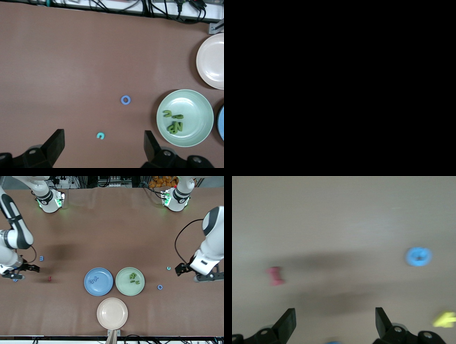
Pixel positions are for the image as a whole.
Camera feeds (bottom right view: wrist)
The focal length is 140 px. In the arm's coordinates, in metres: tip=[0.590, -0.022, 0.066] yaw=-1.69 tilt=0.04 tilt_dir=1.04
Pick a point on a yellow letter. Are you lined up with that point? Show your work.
Yellow letter: at (445, 320)
Going straight down, the gripper lands at: (339, 290)
Gap right in the image ~ 0.183 m
Gap up in the image ~ -0.052 m
Image right, in the arm's axes = (cos(yaw), sin(yaw)) = (cos(-1.69), sin(-1.69)) = (-0.119, -0.993)
Image up, in the arm's axes = (-sin(yaw), cos(yaw)) = (0.993, -0.119)
Move = gap right * image right + gap up * image up = 0.183 * (-0.119, -0.993) + (-0.052) * (0.993, -0.119) = (-0.073, -0.176) m
New position = tip + move = (0.590, -0.022) + (-0.073, -0.176) = (0.517, -0.198) m
Length of the move = sqrt((-0.073)**2 + (-0.176)**2) = 0.191 m
Lined up (within 0.02 m)? 0.191 >= 0.02, so no
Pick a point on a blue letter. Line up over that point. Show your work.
Blue letter: at (419, 257)
Going straight down, the gripper lands at: (339, 290)
Gap right in the image ~ 0.133 m
Gap up in the image ~ 0.058 m
Image right, in the arm's axes = (cos(yaw), sin(yaw)) = (cos(-1.69), sin(-1.69)) = (-0.119, -0.993)
Image up, in the arm's axes = (-sin(yaw), cos(yaw)) = (0.993, -0.119)
Move = gap right * image right + gap up * image up = 0.133 * (-0.119, -0.993) + 0.058 * (0.993, -0.119) = (0.042, -0.139) m
New position = tip + move = (0.590, -0.022) + (0.042, -0.139) = (0.632, -0.161) m
Length of the move = sqrt(0.042**2 + (-0.139)**2) = 0.145 m
Lined up before the move (within 0.02 m)? 0.145 >= 0.02, so no
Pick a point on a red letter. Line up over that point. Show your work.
Red letter: at (274, 276)
Going straight down, the gripper lands at: (339, 290)
Gap right in the image ~ -0.111 m
Gap up in the image ~ 0.027 m
Image right, in the arm's axes = (cos(yaw), sin(yaw)) = (cos(-1.69), sin(-1.69)) = (-0.119, -0.993)
Image up, in the arm's axes = (-sin(yaw), cos(yaw)) = (0.993, -0.119)
Move = gap right * image right + gap up * image up = -0.111 * (-0.119, -0.993) + 0.027 * (0.993, -0.119) = (0.040, 0.107) m
New position = tip + move = (0.590, -0.022) + (0.040, 0.107) = (0.630, 0.085) m
Length of the move = sqrt(0.040**2 + 0.107**2) = 0.114 m
Lined up before the move (within 0.02 m)? 0.114 >= 0.02, so no
